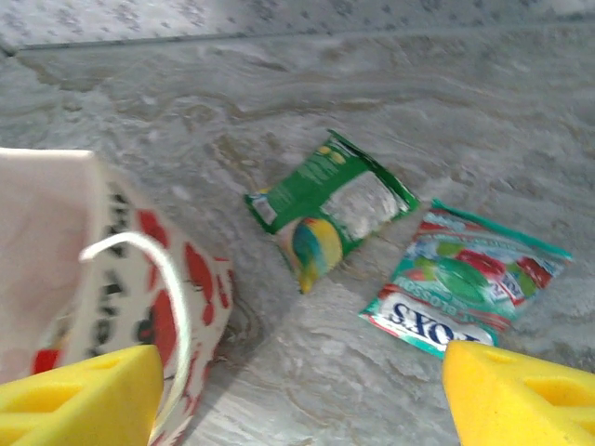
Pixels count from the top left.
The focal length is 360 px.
Operator: Estimate the distance between the camera and the surface at (248, 14).
Robot: about 53.7 centimetres
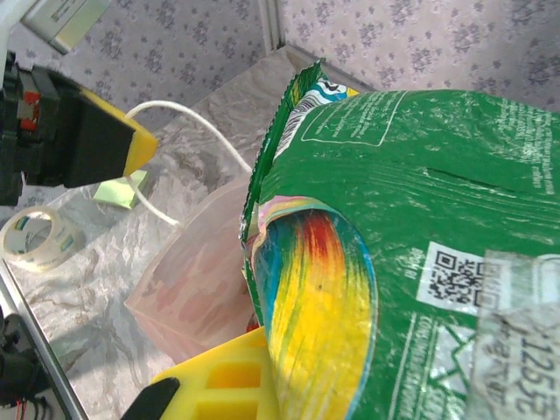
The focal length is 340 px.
Operator: Estimate the distance between the camera and the surface at (337, 335).
Robot: about 5.4 centimetres
